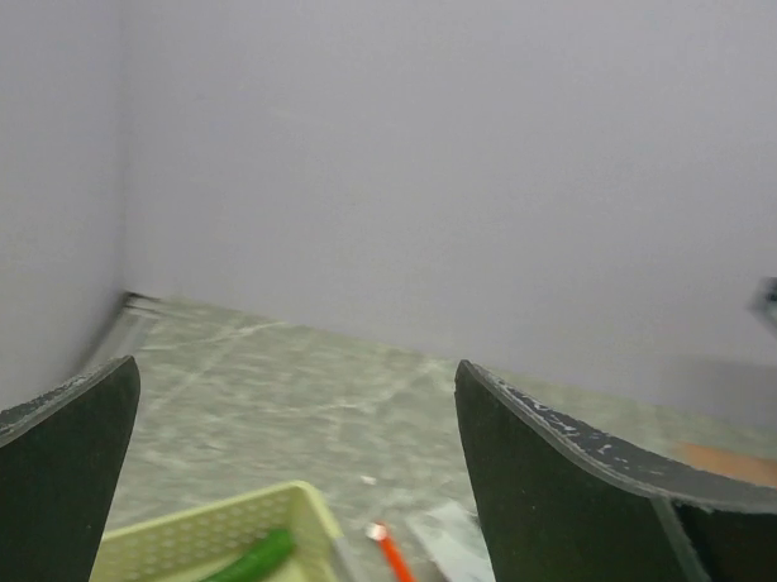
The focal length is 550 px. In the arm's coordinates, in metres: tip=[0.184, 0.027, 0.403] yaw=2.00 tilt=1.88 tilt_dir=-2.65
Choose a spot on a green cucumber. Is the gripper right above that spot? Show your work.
Green cucumber: pixel (266, 556)
Where the gripper would land: below the image
Gap right in the image ≈ 0.029 m
Gap up in the image ≈ 0.176 m
Image right, in the arm's axes = (cos(yaw), sin(yaw)) = (cos(2.00), sin(2.00)) = (-0.416, 0.909)
Image up, in the arm's axes = (-sin(yaw), cos(yaw)) = (-0.909, -0.416)
Move = gap right · image right + gap up · image up = 0.029 · (-0.416, 0.909) + 0.176 · (-0.909, -0.416) = (-0.172, -0.047) m
Target = tip + move = (0.184, 0.027) + (-0.172, -0.047) = (0.012, -0.020) m
Distance to move = √((-0.172)² + (-0.047)²) = 0.178 m
Lined up (within 0.02 m)? 0.178 ≥ 0.02, so no
